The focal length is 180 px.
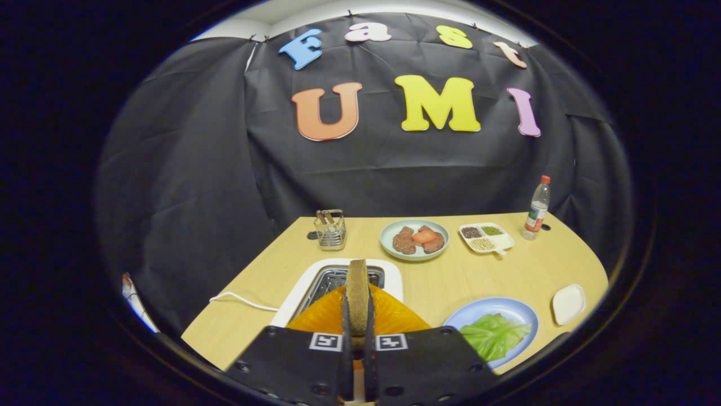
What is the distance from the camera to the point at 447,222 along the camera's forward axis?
60.4cm

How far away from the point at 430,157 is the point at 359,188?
0.346m

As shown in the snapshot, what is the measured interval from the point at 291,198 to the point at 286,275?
54.2 centimetres

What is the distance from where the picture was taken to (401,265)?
0.420 meters

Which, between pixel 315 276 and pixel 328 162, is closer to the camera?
pixel 315 276

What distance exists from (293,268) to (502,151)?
3.210 ft

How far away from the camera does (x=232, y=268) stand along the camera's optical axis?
606 millimetres

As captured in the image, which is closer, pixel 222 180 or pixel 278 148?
pixel 222 180

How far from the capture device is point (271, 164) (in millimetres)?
776

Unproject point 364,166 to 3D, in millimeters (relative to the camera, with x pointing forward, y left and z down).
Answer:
(755, 6, -196)

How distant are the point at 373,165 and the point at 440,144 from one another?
309 mm

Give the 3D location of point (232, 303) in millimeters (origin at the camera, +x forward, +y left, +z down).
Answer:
(277, 317, 265)

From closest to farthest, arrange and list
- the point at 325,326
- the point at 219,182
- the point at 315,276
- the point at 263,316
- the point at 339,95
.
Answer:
the point at 325,326 → the point at 315,276 → the point at 263,316 → the point at 219,182 → the point at 339,95

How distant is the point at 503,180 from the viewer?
670 millimetres

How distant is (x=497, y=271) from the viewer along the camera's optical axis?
32.9 centimetres

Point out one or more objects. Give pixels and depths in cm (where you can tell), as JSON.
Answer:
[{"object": "counter", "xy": [450, 276], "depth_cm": 35.4}, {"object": "leafy greens", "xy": [493, 334]}, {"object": "blue plate", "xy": [503, 307]}, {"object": "bread slice", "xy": [357, 292]}, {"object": "toaster", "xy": [338, 281]}]

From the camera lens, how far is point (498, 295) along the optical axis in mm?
258

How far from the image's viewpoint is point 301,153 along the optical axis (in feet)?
2.489
